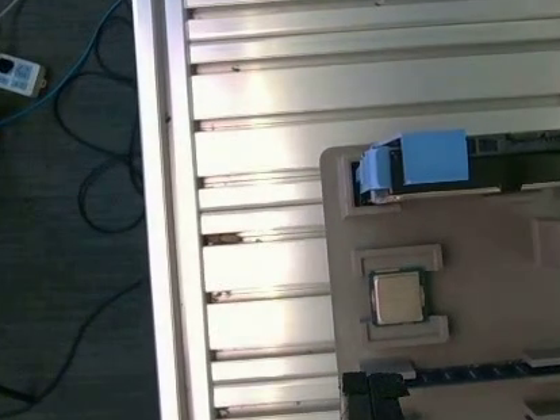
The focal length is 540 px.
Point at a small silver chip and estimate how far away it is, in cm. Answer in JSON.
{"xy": [397, 291], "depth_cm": 35.3}
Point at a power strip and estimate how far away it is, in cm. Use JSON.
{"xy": [23, 79], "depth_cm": 119.7}
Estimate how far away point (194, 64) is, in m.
0.380
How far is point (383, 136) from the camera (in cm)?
37.5
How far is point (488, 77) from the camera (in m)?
0.378
